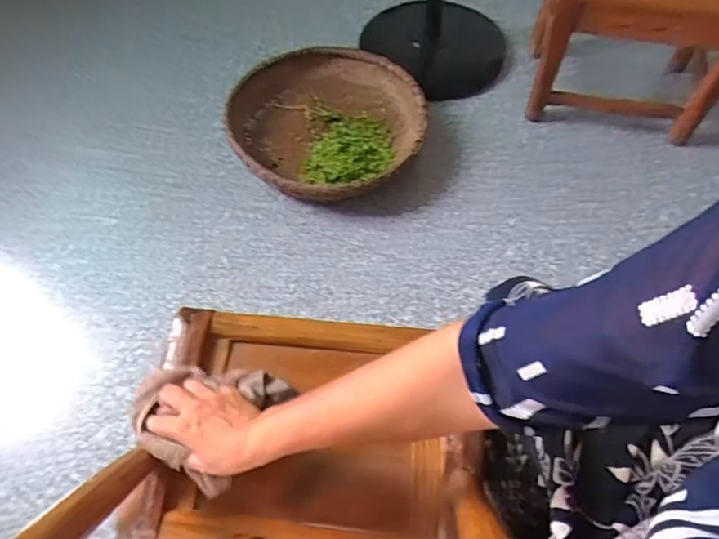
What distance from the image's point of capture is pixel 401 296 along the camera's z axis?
3.158 feet

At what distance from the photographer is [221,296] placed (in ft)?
3.144

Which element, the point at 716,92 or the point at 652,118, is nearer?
the point at 716,92

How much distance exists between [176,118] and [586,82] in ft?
3.202

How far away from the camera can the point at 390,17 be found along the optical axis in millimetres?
1273

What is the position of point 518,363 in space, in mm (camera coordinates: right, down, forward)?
(96, 58, 323)

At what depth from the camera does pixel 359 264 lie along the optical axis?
99.6 centimetres

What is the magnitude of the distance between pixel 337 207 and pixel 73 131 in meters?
0.642

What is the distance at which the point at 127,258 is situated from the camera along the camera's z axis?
3.244ft

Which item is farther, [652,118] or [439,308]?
[652,118]

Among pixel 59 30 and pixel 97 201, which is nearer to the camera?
pixel 97 201

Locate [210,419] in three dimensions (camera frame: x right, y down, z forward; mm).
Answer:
(-137, 138, 467)

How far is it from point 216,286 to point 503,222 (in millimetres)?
573

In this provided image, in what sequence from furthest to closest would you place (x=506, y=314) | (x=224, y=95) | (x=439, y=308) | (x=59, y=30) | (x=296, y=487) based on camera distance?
(x=59, y=30), (x=224, y=95), (x=439, y=308), (x=296, y=487), (x=506, y=314)

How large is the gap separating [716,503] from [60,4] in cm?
200.7

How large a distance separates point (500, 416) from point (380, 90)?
967 millimetres

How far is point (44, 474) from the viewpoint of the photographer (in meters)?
0.787

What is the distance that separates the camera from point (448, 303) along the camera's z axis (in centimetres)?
95.5

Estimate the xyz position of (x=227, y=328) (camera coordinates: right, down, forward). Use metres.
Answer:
(-0.157, 0.070, 0.604)

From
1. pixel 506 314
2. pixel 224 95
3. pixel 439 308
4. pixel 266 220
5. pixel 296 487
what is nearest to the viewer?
pixel 506 314

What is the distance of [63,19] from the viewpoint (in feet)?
5.377

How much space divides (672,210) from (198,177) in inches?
37.46

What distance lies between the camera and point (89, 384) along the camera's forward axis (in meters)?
0.866
